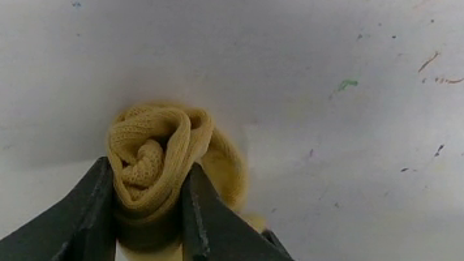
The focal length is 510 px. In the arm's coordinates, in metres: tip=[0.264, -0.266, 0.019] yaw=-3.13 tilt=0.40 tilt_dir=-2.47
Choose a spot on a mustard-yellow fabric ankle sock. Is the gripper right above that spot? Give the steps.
Mustard-yellow fabric ankle sock: pixel (158, 140)
Going straight down, the gripper lands at: (141, 143)
Offset right in the image ≈ 0.003 m
Offset up in the image ≈ 0.008 m
Image right, in the arm's axes = (cos(yaw), sin(yaw)) = (cos(-3.13), sin(-3.13)) = (-1.000, -0.012)
Image up, in the arm's axes = (-sin(yaw), cos(yaw)) = (0.012, -1.000)
Move = offset right × image right + offset up × image up = 0.003 × (-1.000, -0.012) + 0.008 × (0.012, -1.000) = (-0.003, -0.008) m
Goal = tip + move = (0.264, -0.266) + (-0.003, -0.008) = (0.261, -0.274) m
Length of the move = √((-0.003)² + (-0.008)²) = 0.009 m
Lined up (within 0.02 m)? 0.009 < 0.02, so yes
